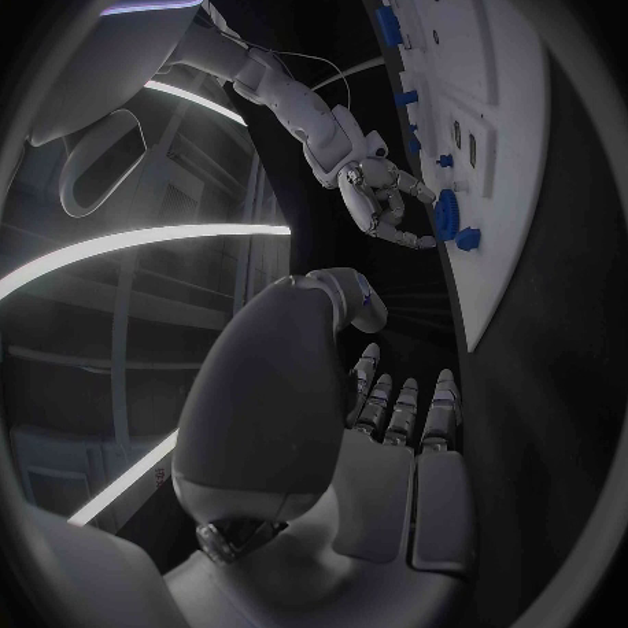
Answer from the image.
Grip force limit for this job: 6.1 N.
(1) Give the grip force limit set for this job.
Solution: The grip force limit is 6.1 N.
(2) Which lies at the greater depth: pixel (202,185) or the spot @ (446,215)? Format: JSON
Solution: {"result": "pixel (202,185)"}
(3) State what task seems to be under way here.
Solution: A robotic hand seems to be handling blue parts on a white board.
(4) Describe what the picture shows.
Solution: A dim fisheye view shows a robot's hand in the foreground and another robotic hand reaching toward a white board with blue parts, with bright strip lights on the left.
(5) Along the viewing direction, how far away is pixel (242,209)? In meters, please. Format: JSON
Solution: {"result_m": 2.70}
